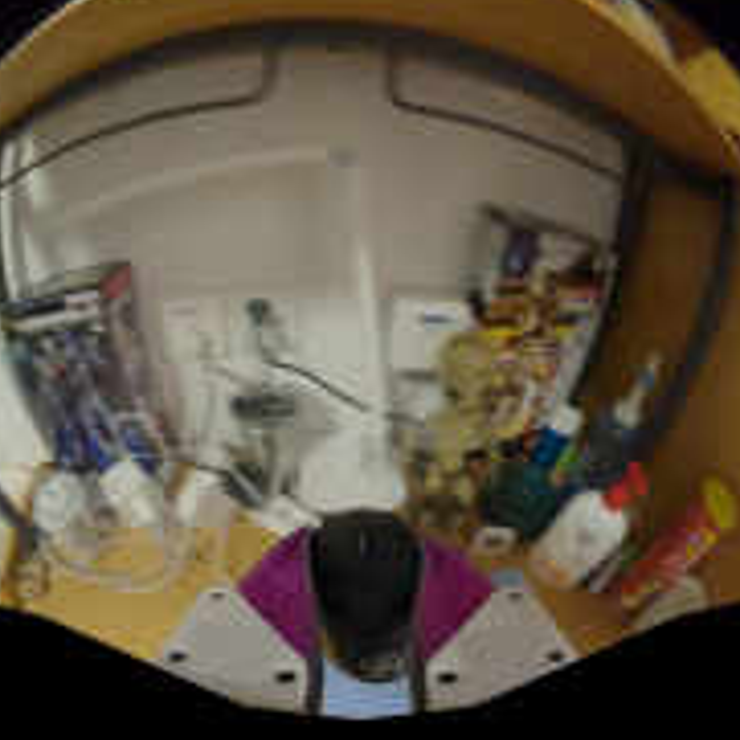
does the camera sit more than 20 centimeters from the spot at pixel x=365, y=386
Yes
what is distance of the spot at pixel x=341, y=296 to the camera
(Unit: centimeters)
42.4 centimeters
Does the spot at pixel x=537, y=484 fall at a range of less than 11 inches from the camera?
No
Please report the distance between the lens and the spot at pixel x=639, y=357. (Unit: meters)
0.416 meters
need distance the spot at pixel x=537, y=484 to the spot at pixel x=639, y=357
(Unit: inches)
9.8 inches
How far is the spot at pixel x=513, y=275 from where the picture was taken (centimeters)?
36.7 centimeters
